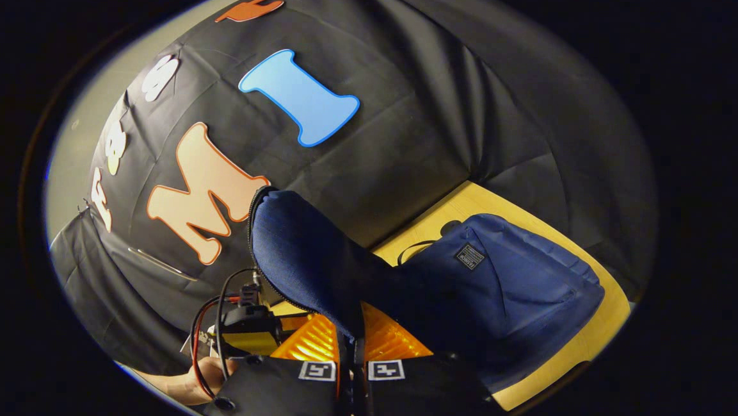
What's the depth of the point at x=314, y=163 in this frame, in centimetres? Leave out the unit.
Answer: 42.9
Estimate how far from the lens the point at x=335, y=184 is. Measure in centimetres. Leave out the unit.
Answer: 45.6
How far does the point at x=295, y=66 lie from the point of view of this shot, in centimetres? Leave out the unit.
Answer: 33.7
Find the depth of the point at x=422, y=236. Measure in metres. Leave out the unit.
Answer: 0.470
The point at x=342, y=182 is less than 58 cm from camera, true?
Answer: Yes
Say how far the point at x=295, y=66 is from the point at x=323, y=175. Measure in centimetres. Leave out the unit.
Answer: 31.1
